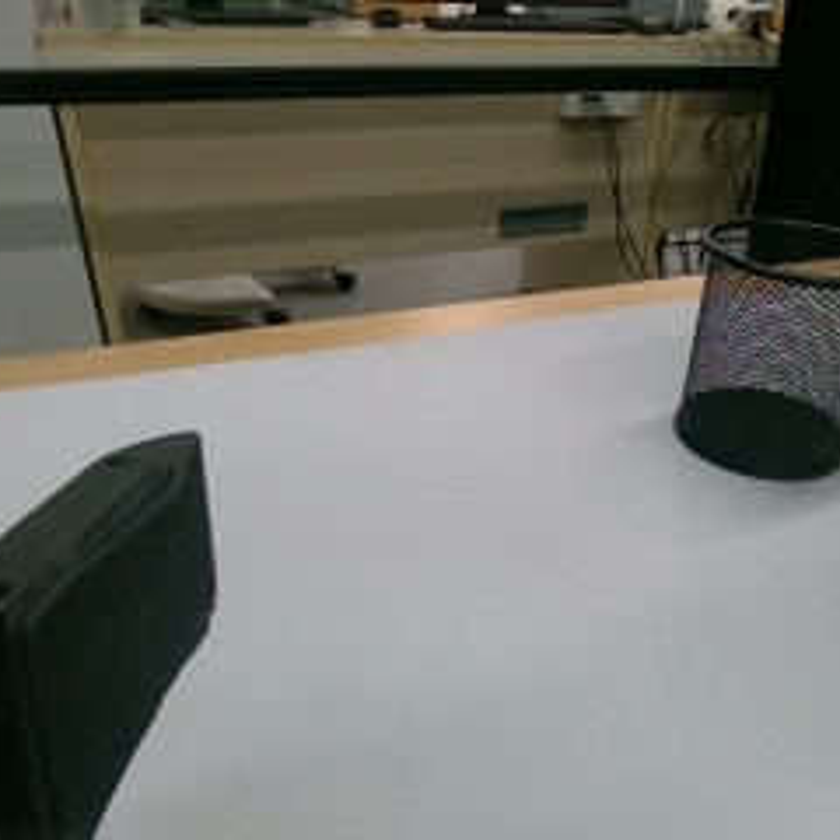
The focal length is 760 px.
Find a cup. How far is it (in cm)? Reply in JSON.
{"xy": [803, 278], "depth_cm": 30.1}
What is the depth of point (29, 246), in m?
1.257
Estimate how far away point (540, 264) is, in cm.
209.1
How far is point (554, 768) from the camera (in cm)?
21.4
